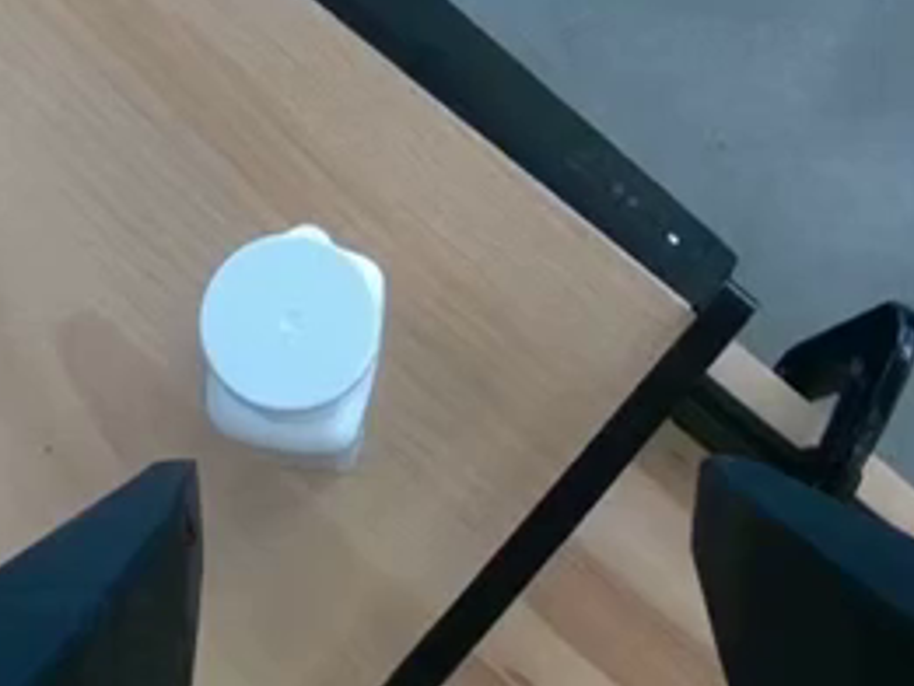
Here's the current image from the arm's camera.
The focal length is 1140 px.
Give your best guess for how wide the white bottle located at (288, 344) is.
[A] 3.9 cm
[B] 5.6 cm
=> [A] 3.9 cm
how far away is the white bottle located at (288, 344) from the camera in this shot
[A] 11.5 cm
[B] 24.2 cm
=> [B] 24.2 cm
